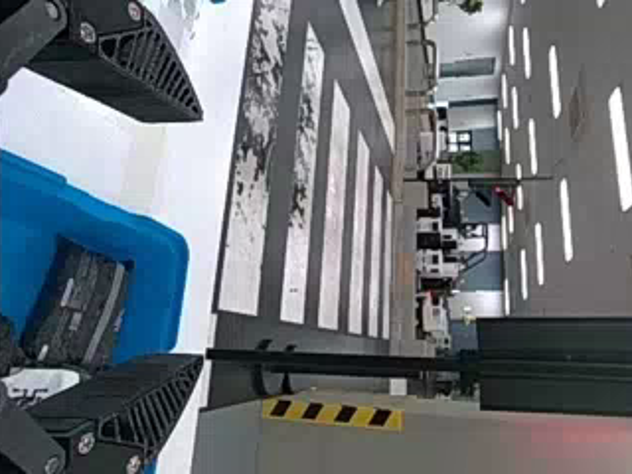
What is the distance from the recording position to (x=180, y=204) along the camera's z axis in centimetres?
59.6

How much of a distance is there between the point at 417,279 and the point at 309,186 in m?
7.256

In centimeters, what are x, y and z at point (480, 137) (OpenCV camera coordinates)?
(417.9, -252.9, 1049.3)

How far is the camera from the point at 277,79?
9.043ft

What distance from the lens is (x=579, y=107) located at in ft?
18.519

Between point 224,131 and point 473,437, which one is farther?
point 473,437

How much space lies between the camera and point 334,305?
3.834 metres

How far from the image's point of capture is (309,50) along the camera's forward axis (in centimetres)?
329.2

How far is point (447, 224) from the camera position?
10.250 metres

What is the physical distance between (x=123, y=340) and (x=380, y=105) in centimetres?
603.1

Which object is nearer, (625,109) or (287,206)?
(287,206)

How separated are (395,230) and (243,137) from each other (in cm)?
515.1

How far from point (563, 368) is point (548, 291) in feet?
24.638

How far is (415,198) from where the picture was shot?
729.5 centimetres

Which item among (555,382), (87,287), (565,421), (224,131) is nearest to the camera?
(87,287)

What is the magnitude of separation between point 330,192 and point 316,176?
371mm

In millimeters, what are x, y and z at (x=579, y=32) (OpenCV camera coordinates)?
(3699, -2879, 5644)

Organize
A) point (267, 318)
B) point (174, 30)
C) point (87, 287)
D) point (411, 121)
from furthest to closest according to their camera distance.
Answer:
1. point (411, 121)
2. point (267, 318)
3. point (174, 30)
4. point (87, 287)

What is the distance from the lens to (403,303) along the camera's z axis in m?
7.140

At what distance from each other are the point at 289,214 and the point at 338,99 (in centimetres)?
165.9

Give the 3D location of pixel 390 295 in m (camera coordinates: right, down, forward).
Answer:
(1.183, 0.925, 6.731)

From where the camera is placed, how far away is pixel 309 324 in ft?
10.653
